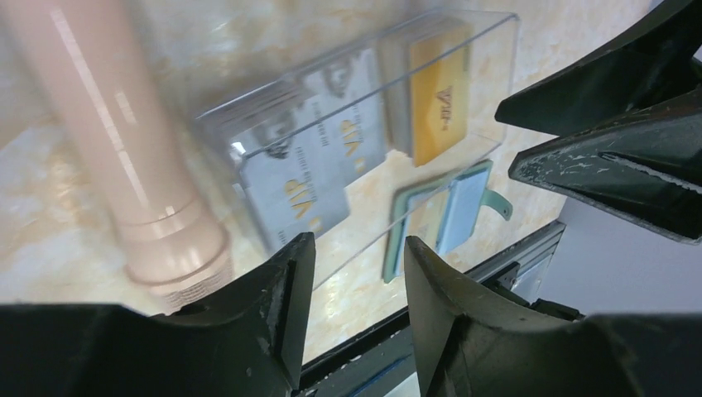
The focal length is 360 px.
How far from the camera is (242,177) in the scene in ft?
0.57

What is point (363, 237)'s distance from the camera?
317 millimetres

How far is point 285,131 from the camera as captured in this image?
178mm

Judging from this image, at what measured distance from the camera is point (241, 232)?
230 mm

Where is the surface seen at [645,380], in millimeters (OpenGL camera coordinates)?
(24, -15, -30)

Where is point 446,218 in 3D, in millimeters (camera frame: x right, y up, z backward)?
(96, -22, -383)

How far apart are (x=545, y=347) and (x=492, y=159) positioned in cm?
40.8

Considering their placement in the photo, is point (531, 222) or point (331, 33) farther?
point (531, 222)

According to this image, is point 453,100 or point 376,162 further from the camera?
point 376,162

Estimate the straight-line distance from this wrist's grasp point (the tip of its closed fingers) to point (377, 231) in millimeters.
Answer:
180

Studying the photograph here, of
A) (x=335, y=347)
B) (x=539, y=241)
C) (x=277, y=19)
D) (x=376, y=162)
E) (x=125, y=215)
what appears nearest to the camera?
(x=125, y=215)

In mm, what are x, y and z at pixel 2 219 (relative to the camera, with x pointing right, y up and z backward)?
(-148, -9, -147)

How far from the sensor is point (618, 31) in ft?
1.69

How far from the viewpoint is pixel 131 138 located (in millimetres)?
139

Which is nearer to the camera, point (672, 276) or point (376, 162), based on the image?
point (376, 162)

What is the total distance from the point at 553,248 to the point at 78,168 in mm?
845

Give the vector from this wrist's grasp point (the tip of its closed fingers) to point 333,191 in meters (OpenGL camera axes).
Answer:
(-0.014, 0.024, -0.069)

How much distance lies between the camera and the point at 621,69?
0.17 meters

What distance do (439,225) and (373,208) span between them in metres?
0.10

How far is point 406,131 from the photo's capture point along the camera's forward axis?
0.812 feet

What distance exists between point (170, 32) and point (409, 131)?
0.492 feet

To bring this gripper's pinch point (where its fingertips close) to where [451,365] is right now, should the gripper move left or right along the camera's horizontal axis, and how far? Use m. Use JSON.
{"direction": "right", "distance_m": 0.018}

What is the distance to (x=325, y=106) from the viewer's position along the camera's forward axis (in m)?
0.22

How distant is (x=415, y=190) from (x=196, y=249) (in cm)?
21.7

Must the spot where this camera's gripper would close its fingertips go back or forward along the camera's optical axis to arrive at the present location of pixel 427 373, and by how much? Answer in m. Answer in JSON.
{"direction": "back", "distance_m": 0.062}

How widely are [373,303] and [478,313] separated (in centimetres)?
32.1

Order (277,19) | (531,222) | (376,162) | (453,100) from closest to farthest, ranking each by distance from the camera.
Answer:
(277,19)
(453,100)
(376,162)
(531,222)
